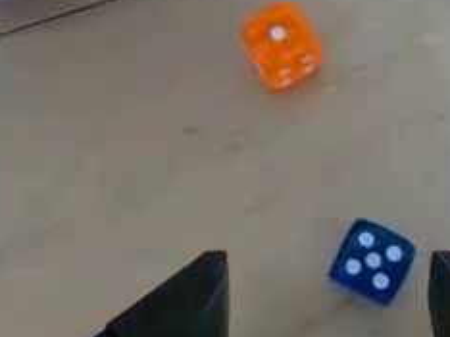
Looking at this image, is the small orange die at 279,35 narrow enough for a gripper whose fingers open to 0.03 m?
Yes.
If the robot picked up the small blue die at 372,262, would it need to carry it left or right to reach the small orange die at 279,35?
Left.
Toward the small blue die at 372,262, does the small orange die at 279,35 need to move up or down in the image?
Down.
